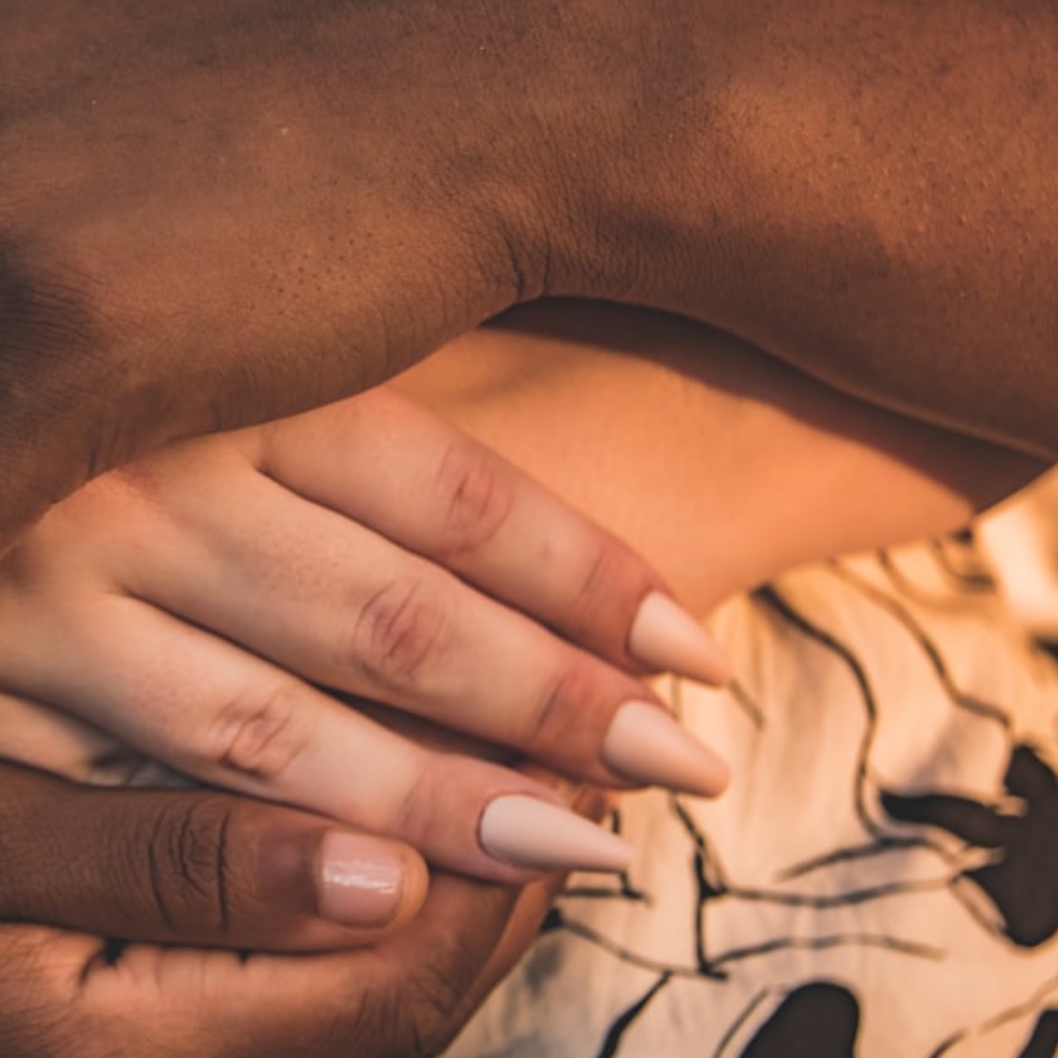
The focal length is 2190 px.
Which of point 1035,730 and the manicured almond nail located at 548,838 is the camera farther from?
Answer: point 1035,730
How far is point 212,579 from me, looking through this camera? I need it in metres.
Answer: around 0.295m
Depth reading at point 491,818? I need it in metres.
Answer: around 0.297m
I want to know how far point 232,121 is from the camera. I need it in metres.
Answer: around 0.270m
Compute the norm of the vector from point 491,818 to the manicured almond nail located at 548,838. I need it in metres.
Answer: around 0.008m
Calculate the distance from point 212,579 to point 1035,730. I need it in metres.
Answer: around 0.145m
